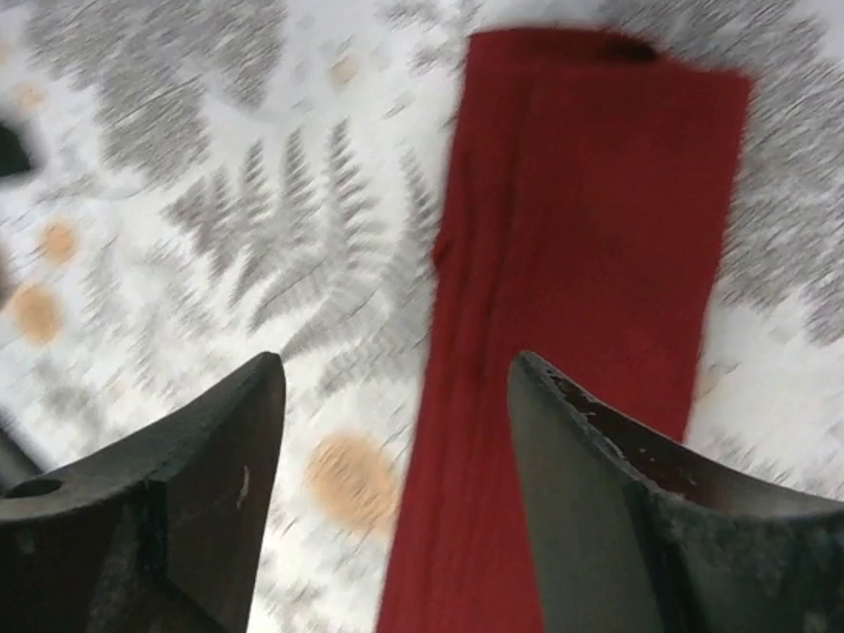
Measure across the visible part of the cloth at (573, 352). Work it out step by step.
True span ≈ 8.4 cm
Edge pixels: (433, 329), (693, 373)
Span in pixels = sqrt((693 - 433)^2 + (373 - 329)^2) = 264 px
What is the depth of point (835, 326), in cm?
19.8
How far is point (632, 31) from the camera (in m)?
0.208
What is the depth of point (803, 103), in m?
0.194
